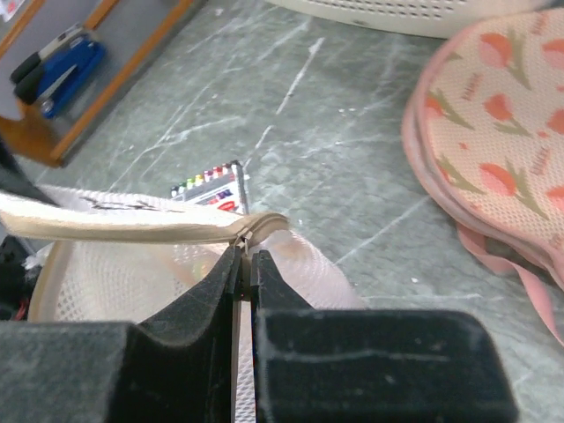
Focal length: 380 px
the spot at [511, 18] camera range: 29.4 centimetres.
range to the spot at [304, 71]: 42.2 centimetres.
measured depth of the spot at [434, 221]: 31.9 centimetres.
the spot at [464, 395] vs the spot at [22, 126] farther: The spot at [22, 126].
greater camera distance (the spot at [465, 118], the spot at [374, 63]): The spot at [374, 63].
